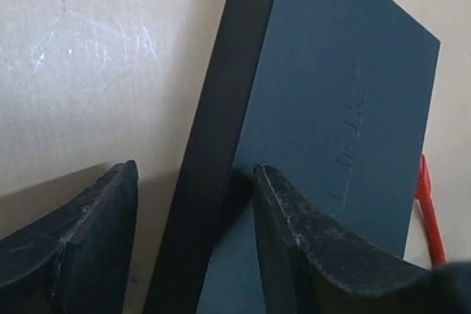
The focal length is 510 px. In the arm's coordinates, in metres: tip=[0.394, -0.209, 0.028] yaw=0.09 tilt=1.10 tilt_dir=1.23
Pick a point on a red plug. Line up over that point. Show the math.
Red plug: pixel (426, 201)
Spot straight below the gripper: (190, 173)
Offset right in the image ~ 0.156 m
Offset up in the image ~ -0.021 m
Image right, in the arm's axes = (cos(yaw), sin(yaw)) = (cos(0.09), sin(0.09)) = (0.996, 0.090)
Image up, in the arm's axes = (-sin(yaw), cos(yaw)) = (-0.090, 0.996)
Move = offset right * image right + offset up * image up = 0.156 * (0.996, 0.090) + (-0.021) * (-0.090, 0.996) = (0.157, -0.007) m
Goal = tip + move = (0.394, -0.209) + (0.157, -0.007) = (0.551, -0.216) m
Distance to move = sqrt(0.157**2 + (-0.007)**2) = 0.157 m
Lined up to begin with (within 0.02 m)? 0.157 >= 0.02, so no
